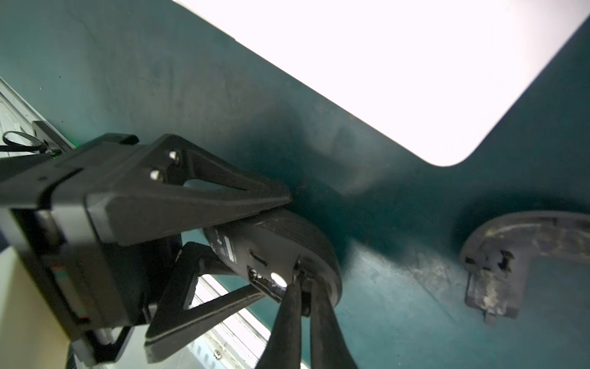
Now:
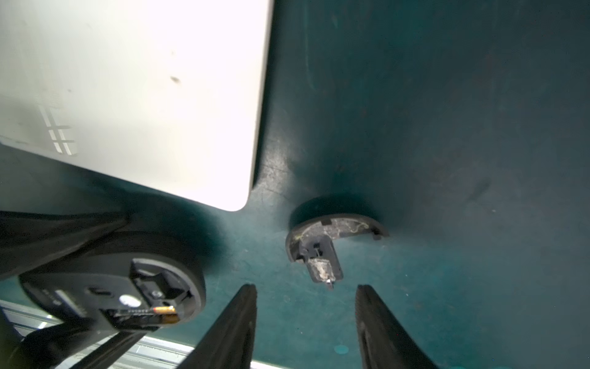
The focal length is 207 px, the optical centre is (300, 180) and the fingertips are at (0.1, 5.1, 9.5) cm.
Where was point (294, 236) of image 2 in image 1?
[488, 228]
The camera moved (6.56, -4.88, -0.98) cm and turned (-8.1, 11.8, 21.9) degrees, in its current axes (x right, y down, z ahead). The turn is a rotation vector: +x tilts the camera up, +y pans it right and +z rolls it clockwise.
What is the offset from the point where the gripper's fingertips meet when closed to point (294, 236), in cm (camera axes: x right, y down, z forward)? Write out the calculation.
Match in image 1: (488, 228)
Lens distortion: small
With the camera's turn undone = (488, 228) rotated by (8.1, -11.8, -21.9) degrees = (421, 139)
Parallax in x = 421 - 294 = 127 px
Pixels from centre = 421 - 300 = 121 px
Depth = (focal length * move right - pixels from centre * move ahead) / parallax = (207 * 6.56 - 121 * (-0.98)) / 127 = (1357.92 - (-118.58)) / 127 = 1476.5 / 127 = 11.6 cm
Right of the camera ~ -0.3 cm
Down from the camera ~ 2.9 cm
From the fingertips = (right, down, depth) - fingertips = (-0.3, 2.9, 11.6) - (0.1, 5.1, 9.5) = (-0.4, -2.2, 2.1) cm
Would the fingertips close on that exact spot? no
